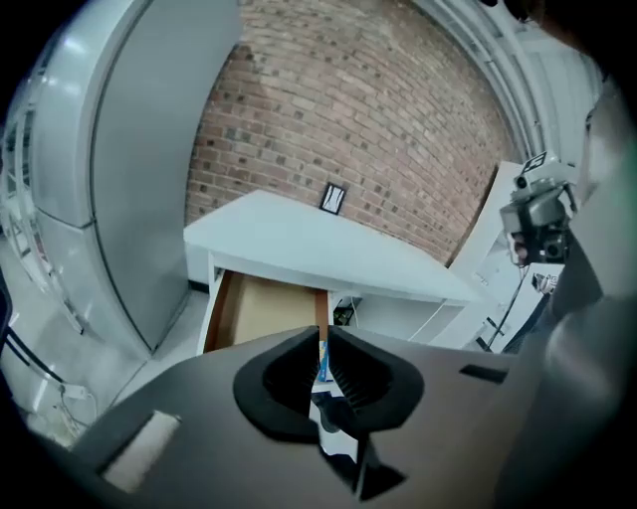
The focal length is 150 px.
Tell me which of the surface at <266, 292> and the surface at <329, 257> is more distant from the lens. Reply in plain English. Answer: The surface at <266, 292> is deeper.
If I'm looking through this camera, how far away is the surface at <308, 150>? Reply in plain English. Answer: Its depth is about 65.5 cm.
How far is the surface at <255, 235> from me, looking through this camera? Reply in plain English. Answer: About 28.5 cm from the camera.
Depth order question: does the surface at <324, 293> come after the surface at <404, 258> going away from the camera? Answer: no
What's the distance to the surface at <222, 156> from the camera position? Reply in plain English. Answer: Close to 58.3 cm.
